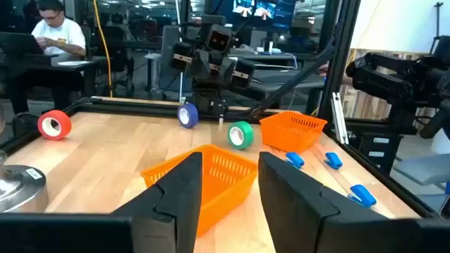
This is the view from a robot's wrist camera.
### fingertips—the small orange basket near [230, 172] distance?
about 33.4 centimeters

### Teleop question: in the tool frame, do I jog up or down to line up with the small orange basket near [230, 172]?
down

